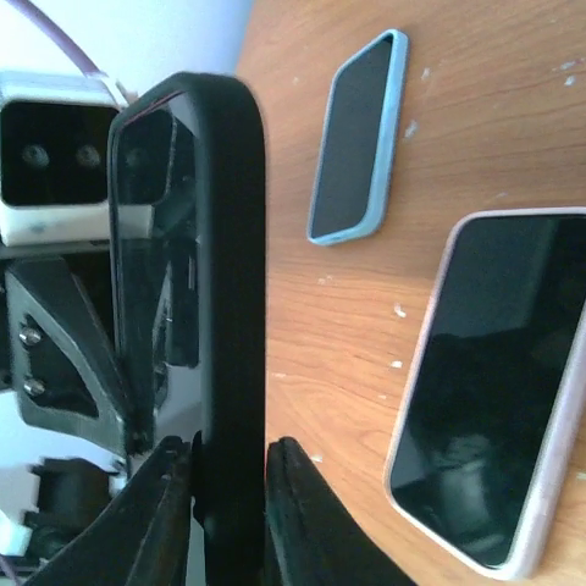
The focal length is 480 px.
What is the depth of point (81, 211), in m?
0.181
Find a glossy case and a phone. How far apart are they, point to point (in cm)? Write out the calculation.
Glossy case: pixel (546, 485), depth ≈ 17.5 cm
Phone: pixel (515, 322), depth ≈ 19.9 cm
Offset in the image plane ≈ 5.9 cm
Depth offset = 19.9 - 17.5 = 2.4 cm
Distance = sqrt(offset in the image plane^2 + depth offset^2) = sqrt(5.9^2 + 2.4^2) = 6.4 cm
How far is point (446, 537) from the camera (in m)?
0.204
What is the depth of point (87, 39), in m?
0.694
